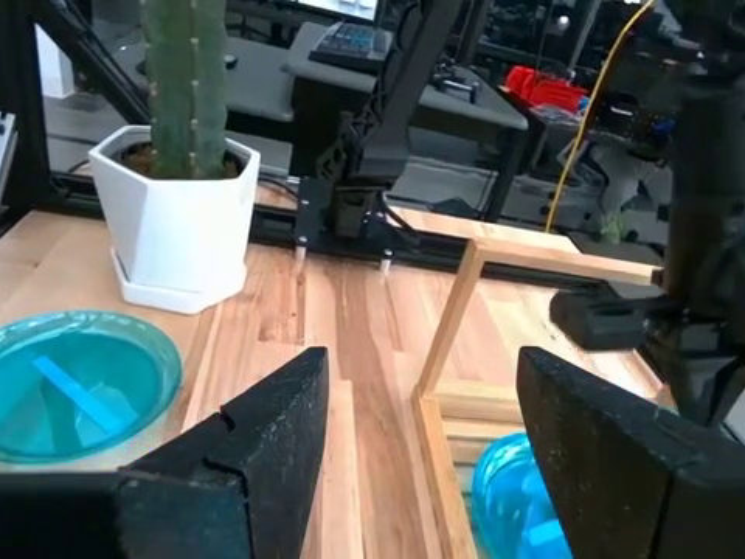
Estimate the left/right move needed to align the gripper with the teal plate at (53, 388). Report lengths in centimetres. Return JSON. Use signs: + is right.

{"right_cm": -25.5}

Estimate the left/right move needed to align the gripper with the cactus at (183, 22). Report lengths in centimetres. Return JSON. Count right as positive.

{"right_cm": -15.9}

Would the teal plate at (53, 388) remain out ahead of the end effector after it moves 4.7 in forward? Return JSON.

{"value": true}

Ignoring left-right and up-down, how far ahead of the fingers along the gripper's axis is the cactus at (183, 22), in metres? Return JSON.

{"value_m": 0.323}

